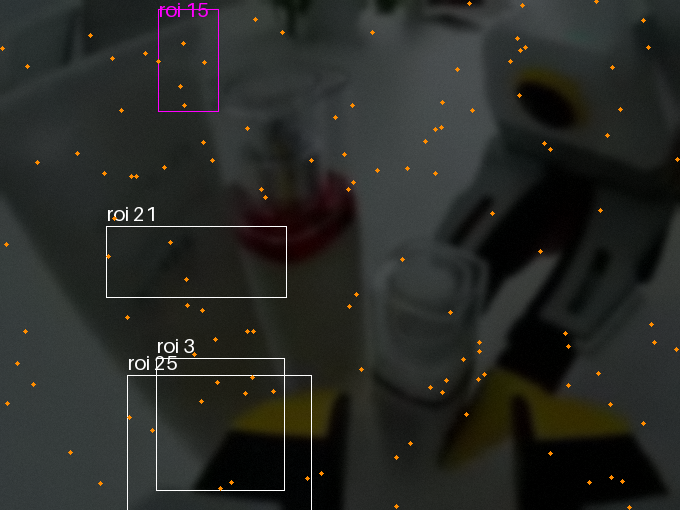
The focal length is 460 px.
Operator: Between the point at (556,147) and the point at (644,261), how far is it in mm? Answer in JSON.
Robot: {"answer_mm": 56}
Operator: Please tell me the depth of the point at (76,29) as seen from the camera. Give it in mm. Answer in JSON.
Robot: {"answer_mm": 1086}
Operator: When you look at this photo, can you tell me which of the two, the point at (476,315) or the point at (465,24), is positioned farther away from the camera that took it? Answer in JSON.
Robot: {"answer": "point at (465,24)"}
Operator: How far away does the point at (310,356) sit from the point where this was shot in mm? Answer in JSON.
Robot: {"answer_mm": 162}
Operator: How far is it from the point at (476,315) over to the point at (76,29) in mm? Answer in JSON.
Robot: {"answer_mm": 1448}
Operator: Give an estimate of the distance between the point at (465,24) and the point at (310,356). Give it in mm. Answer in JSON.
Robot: {"answer_mm": 1021}
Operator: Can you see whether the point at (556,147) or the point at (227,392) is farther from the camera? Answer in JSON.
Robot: {"answer": "point at (556,147)"}
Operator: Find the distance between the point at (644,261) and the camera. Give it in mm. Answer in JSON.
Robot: {"answer_mm": 139}
